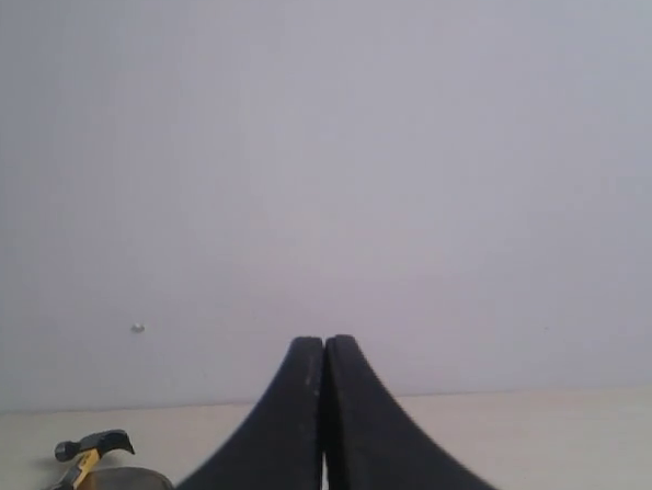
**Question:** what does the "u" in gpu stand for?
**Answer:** unit

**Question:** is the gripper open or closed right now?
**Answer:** closed, or very nearly

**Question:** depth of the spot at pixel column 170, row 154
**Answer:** about 70.5 centimeters

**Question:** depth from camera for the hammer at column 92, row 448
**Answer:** about 64.9 centimeters

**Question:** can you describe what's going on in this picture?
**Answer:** a dark gripper pokes up from the bottom of the frame, in front of a pale tabletop and a plain, light grey-purple wall. down in the left corner there's a hammer with some yellow on it, by a dark rounded object that's partly cut off. the rest of the table looks empty.

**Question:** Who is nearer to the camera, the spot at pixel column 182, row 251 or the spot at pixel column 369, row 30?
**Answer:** the spot at pixel column 369, row 30

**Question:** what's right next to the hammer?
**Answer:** a dark, rounded object is right next to the hammer.

